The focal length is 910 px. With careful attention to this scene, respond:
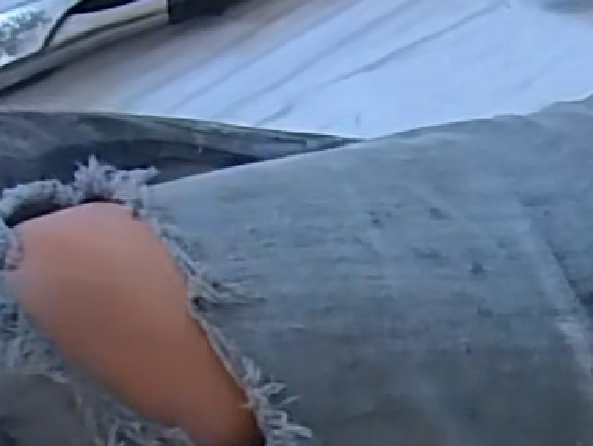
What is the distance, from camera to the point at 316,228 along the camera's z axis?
0.821 ft

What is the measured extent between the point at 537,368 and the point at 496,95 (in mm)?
307

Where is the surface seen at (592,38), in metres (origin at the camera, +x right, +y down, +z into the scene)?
(0.183, -0.114, 0.561)

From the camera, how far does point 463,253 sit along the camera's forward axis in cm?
26.6

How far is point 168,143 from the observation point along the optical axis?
0.406 m

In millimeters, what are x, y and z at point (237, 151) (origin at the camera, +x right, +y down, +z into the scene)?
(-27, -32, 413)

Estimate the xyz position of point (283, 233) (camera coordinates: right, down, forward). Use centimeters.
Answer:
(-0.4, 0.3, 24.6)

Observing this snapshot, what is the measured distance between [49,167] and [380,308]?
0.674 feet

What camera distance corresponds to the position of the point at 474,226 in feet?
0.896

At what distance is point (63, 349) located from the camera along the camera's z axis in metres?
0.207

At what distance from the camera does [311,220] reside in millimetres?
252

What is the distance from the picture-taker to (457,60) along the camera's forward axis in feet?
1.805

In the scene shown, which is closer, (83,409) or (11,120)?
(83,409)

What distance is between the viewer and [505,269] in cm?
27.1

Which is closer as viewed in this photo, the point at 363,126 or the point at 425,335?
the point at 425,335

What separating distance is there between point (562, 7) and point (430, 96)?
10.7cm

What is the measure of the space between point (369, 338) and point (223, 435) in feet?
0.162

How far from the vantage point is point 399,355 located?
0.244m

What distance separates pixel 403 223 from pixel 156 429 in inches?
3.83

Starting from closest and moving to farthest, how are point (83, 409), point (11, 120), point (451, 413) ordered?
point (83, 409) < point (451, 413) < point (11, 120)

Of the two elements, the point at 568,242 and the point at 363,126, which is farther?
the point at 363,126

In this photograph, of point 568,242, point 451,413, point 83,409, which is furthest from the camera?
point 568,242

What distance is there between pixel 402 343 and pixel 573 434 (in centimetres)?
6.6
